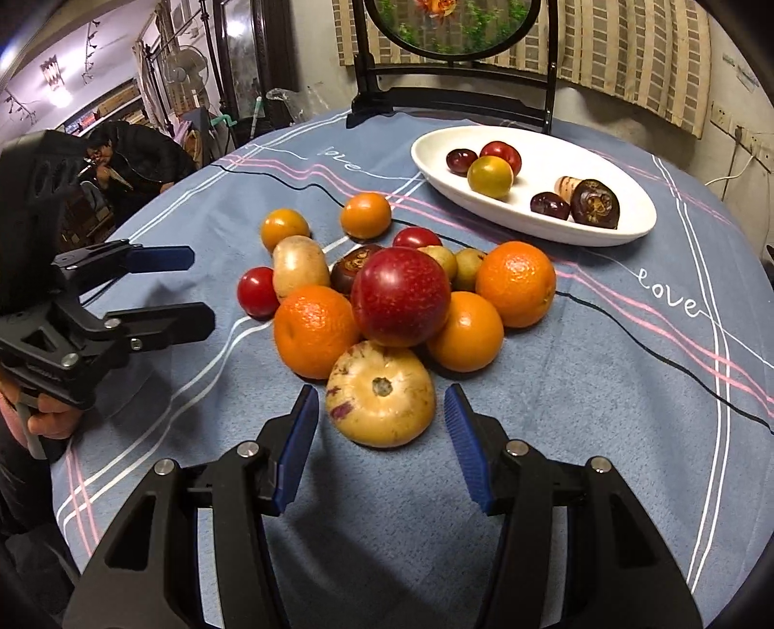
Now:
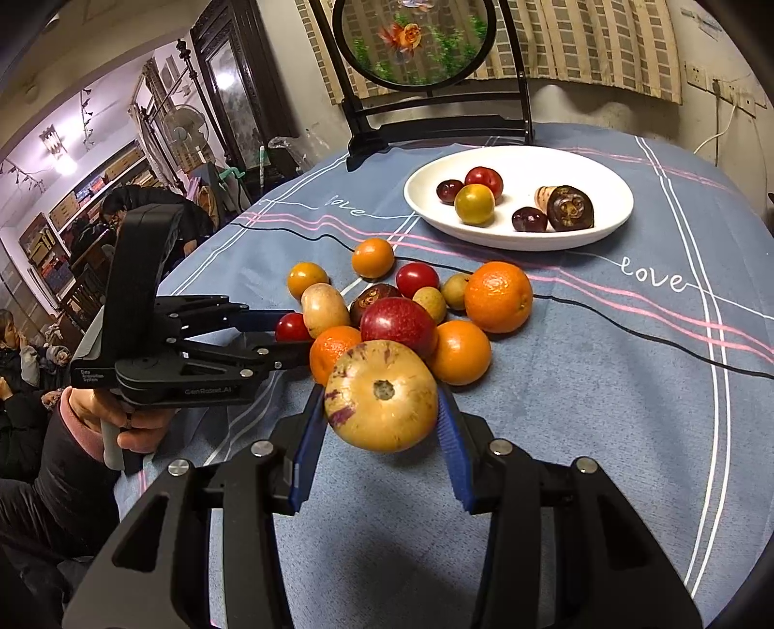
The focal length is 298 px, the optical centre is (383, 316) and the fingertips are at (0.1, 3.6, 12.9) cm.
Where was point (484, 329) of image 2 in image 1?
[501, 317]
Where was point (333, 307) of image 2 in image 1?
[311, 265]
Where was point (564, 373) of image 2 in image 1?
[580, 385]
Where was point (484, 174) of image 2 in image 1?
[504, 150]
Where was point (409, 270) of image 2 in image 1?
[410, 234]
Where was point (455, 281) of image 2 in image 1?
[467, 256]
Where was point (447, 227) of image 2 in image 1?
[458, 195]
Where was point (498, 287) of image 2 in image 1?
[524, 273]
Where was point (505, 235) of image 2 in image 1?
[527, 215]
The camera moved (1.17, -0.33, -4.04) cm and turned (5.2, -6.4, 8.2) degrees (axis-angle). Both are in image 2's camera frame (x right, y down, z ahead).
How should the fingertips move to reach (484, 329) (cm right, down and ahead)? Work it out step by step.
Same point in image 1: (501, 317)
Lens distortion: small
With the camera's turn undone = (501, 317) rotated by (-5.2, 6.4, -8.2) degrees = (542, 325)
Shift in x = 542 - 484 = 58 px
Pixels from centre = 542 - 383 = 159 px
Depth = (focal length × move right - pixels from centre × move ahead) / shift = (298 × 1.17 - 159 × (-4.04)) / 58 = (348.66 - (-642.36)) / 58 = 991.02 / 58 = 17.1 cm
Right of the camera ≈ 6.0 cm
Down from the camera ≈ 0.8 cm
From the fingertips = (right, down, depth) - fingertips = (6.0, 0.8, 17.1) - (0.1, 3.6, 12.9) = (5.9, -2.8, 4.2) cm
Between the fingers? no
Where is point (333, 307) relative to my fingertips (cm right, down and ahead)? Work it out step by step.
Same point in image 1: (311, 265)
Lens distortion: small
With the camera's turn undone = (311, 265) rotated by (-5.2, 6.4, -8.2) degrees = (341, 301)
Shift in x = 341 - 333 = 8 px, too small to triangulate
Estimated depth ≈ 20.2 cm
Right of the camera = (x - centre x) × depth / focal length = (333 - 383) × 20.2 / 298 = -3.4 cm
Down from the camera = (y - centre y) × depth / focal length = (307 - 316) × 20.2 / 298 = -0.6 cm
From the fingertips = (right, down, depth) - fingertips = (-3.4, -0.6, 20.2) - (0.1, 3.6, 12.9) = (-3.5, -4.2, 7.3) cm
Between the fingers? no
